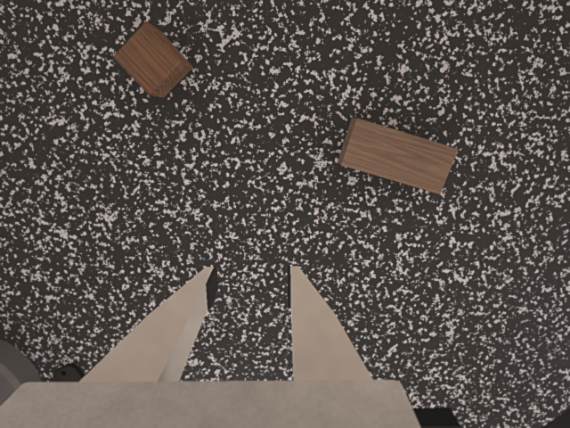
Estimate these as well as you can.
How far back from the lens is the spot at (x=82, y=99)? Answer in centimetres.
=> ~23.4 cm
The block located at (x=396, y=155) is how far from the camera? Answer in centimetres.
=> ~22.4 cm
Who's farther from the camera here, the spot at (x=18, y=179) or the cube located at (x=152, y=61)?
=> The spot at (x=18, y=179)
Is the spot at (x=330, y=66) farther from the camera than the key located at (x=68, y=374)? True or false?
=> False
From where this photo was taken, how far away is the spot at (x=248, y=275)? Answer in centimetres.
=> ~26.4 cm
